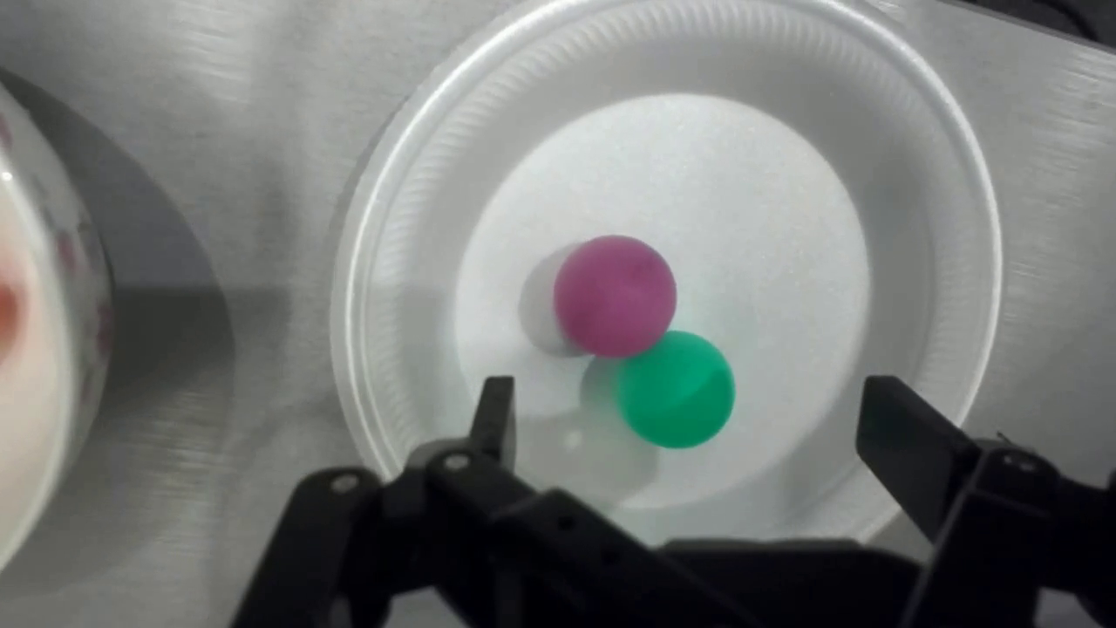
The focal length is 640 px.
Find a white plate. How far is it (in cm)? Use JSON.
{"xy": [734, 129], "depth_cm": 22.1}
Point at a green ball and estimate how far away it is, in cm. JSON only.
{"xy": [676, 386], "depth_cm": 20.9}
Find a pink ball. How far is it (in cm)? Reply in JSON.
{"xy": [614, 284], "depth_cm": 19.3}
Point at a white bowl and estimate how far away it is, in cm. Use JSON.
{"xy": [52, 258], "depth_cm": 13.2}
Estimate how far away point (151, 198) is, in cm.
20.1
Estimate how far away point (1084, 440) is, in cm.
27.8
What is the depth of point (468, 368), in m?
0.228
